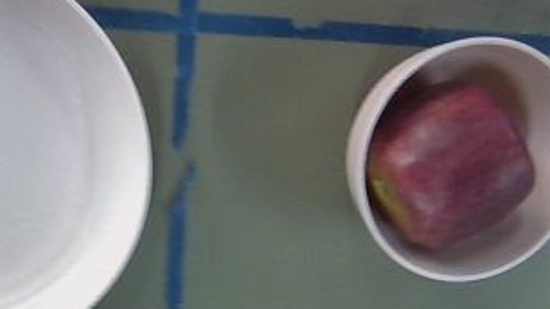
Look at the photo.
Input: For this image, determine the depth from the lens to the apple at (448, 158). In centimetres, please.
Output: Close to 38.4 cm.
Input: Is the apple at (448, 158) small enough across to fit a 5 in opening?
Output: yes
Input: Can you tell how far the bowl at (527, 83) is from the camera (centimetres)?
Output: 40.4 cm, roughly.
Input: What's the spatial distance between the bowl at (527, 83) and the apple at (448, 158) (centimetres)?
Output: About 6.2 cm.
